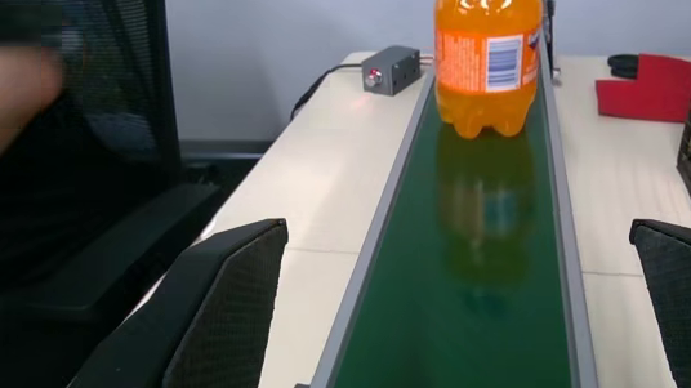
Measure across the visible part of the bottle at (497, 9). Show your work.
Actual span ≈ 6.2 cm
Edge pixels: (436, 8), (542, 11)
Span in pixels = √((542 - 436)² + (11 - 8)²) = 106 px
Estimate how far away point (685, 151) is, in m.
0.39
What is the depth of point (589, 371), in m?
0.17
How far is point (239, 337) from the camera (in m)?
0.07
